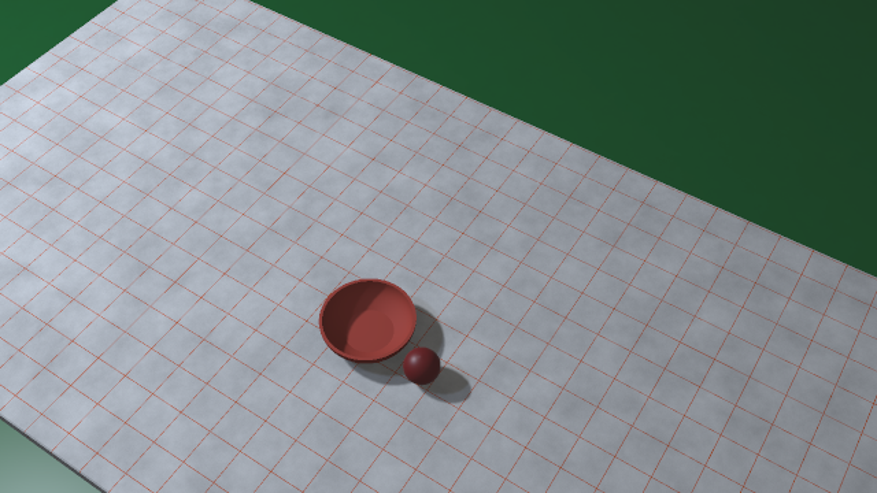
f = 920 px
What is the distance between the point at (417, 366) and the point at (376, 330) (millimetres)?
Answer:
106
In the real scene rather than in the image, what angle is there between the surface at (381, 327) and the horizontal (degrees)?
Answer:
0
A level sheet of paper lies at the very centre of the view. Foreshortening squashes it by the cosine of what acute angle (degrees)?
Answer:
38
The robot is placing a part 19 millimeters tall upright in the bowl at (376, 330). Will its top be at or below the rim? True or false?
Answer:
True
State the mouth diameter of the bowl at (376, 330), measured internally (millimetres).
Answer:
119
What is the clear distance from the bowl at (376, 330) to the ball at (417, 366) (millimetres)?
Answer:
11
